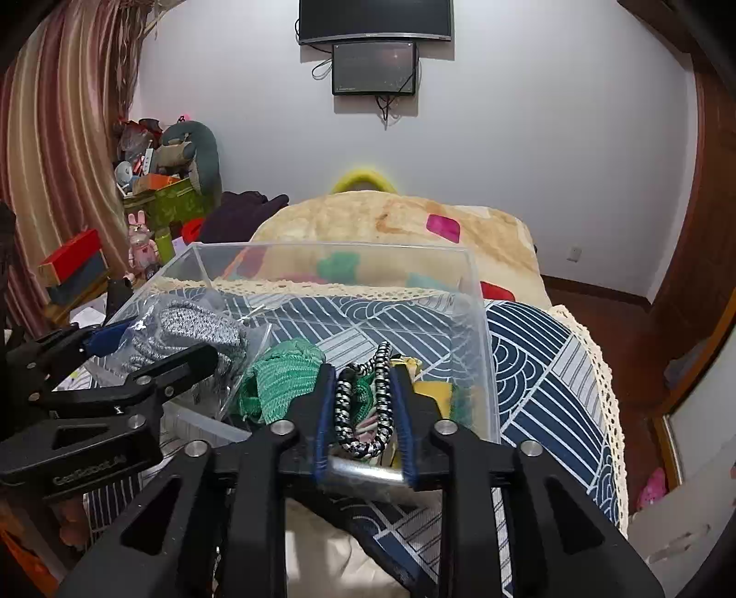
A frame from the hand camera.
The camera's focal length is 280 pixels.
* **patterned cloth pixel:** <552, 368>
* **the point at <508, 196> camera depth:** 49.9 in
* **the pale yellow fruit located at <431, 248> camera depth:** pale yellow fruit not visible
